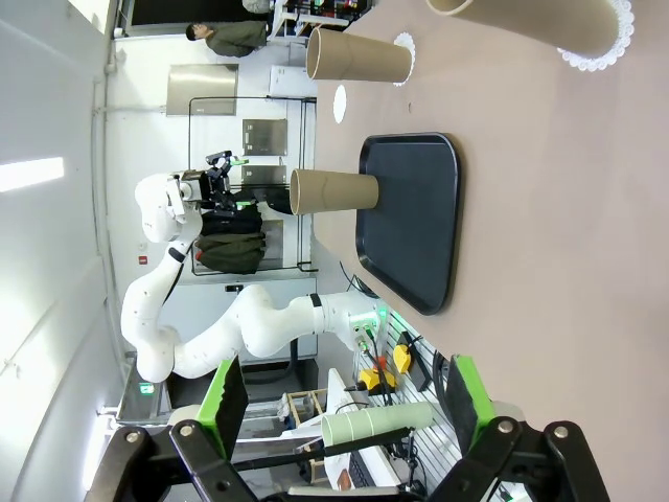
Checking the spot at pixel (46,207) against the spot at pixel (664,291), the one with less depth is the spot at pixel (664,291).
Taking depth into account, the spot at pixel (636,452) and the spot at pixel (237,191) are 14 feet apart.
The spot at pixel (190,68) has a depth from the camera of 12 feet.
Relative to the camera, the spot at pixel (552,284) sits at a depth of 1 foot.
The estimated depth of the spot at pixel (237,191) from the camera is 13 feet.
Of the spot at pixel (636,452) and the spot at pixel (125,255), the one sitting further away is the spot at pixel (125,255).
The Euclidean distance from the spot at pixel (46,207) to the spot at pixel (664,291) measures 11 feet.
